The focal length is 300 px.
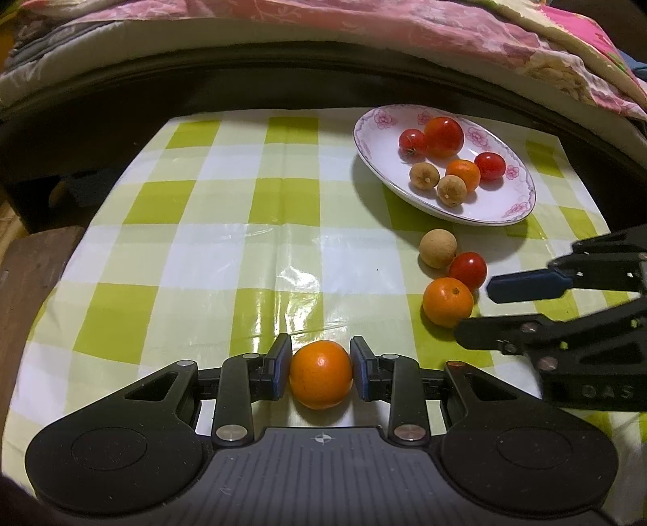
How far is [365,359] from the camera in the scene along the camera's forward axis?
0.381 ft

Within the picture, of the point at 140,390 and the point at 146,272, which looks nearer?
the point at 140,390

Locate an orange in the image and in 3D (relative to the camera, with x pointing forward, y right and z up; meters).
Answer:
[321,374], at (0.128, -0.001, -0.044)

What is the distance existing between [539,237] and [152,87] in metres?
0.481

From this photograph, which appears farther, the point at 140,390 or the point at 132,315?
the point at 132,315

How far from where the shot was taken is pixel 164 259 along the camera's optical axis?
194mm

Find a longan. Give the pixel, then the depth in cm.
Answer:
[437,248], 19.9 cm

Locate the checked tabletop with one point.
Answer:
(201, 226)

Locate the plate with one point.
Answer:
(521, 202)

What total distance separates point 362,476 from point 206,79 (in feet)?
1.294

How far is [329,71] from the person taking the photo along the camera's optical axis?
0.940 ft

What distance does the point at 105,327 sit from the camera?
0.520 ft

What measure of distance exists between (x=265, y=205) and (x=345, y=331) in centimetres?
11.9

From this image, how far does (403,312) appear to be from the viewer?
0.188 m

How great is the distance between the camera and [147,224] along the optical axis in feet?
0.693

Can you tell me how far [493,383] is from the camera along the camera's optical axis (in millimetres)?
78

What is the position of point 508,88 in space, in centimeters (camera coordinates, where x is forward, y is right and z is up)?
(27.9, 23.7, 23.6)

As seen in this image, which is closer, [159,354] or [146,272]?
[159,354]

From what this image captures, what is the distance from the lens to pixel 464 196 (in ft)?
0.748

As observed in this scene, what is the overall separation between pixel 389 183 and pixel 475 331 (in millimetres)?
120

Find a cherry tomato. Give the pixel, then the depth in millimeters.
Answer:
(468, 270), 188 millimeters

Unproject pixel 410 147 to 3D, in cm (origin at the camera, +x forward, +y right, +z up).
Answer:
(26.2, 8.2, 12.0)
